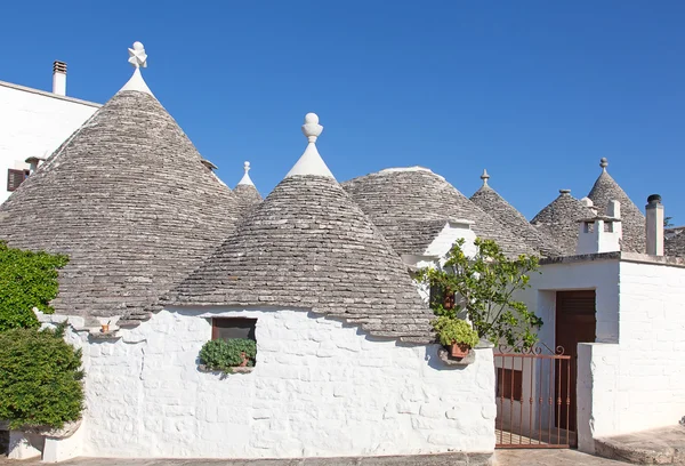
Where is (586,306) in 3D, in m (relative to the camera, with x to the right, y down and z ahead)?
(4.19, 1.27, 11.27)

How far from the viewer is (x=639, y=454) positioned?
29.5 feet

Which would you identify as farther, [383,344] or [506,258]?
[506,258]

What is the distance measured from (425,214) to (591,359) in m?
6.00

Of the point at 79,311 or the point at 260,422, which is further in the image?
the point at 79,311

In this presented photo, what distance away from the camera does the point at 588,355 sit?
9.85m

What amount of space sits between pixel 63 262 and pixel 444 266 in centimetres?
725

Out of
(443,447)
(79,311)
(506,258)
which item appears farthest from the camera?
(506,258)

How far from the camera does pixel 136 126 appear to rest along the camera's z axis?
1505 centimetres

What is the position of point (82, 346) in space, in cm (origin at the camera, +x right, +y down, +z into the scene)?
(-394, 172, 993)

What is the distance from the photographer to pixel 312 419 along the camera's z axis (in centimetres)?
899

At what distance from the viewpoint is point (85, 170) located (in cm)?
1401

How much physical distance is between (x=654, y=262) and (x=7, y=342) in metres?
9.83

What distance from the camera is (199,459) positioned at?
909 centimetres

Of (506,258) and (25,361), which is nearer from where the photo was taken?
(25,361)

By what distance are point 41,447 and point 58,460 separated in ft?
2.07

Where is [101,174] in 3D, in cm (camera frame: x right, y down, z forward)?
(-510, -124, 1384)

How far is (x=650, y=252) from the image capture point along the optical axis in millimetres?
11523

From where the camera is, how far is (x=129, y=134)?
1479 centimetres

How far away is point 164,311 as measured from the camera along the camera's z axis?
9.64 m

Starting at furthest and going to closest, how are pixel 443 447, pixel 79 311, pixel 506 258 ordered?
pixel 506 258, pixel 79 311, pixel 443 447

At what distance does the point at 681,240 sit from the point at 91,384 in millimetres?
13773

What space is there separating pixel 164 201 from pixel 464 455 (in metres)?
8.05
